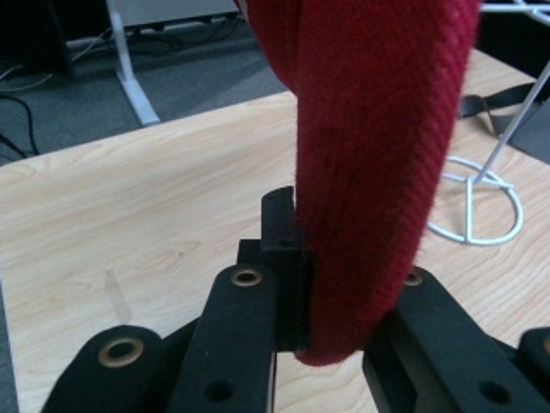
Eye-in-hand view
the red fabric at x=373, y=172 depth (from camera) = 6.3 cm.
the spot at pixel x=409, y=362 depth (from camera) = 6.2 cm.
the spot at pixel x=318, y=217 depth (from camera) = 7.7 cm.
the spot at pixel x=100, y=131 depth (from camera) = 141.9 cm.
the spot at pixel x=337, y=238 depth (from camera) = 7.4 cm.
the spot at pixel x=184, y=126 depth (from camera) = 47.3 cm.
